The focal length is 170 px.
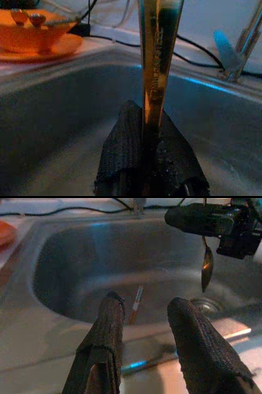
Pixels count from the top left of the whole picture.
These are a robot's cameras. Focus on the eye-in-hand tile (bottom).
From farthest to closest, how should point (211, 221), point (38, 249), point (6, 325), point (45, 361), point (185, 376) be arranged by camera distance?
point (38, 249), point (211, 221), point (6, 325), point (45, 361), point (185, 376)

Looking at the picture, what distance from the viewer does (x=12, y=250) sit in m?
0.244

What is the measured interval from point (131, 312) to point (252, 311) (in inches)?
11.31

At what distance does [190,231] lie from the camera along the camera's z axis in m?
0.180

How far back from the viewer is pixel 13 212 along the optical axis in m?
0.396

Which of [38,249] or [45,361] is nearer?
[45,361]

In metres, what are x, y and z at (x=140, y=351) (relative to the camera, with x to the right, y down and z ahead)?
(0.006, 0.035, 0.105)

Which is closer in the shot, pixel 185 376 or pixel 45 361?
pixel 185 376

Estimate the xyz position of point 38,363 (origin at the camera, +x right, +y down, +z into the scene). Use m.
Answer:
(-0.057, 0.041, 0.102)

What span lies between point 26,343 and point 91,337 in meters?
0.074

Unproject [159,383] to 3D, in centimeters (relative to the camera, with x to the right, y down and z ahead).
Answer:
(1.6, 4.9, 9.4)

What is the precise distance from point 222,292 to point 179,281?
0.403 ft

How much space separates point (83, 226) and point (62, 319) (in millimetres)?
302

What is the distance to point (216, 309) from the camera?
17.23 inches

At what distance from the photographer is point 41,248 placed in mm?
260

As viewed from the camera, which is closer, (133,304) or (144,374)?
(144,374)

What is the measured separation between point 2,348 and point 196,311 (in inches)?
4.87

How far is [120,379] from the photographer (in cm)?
7.3

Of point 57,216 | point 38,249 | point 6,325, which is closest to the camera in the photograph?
point 6,325

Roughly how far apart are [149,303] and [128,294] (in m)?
0.063

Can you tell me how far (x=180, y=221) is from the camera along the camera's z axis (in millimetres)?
179

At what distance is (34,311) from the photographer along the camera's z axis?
0.142 meters

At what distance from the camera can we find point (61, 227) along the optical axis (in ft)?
1.133
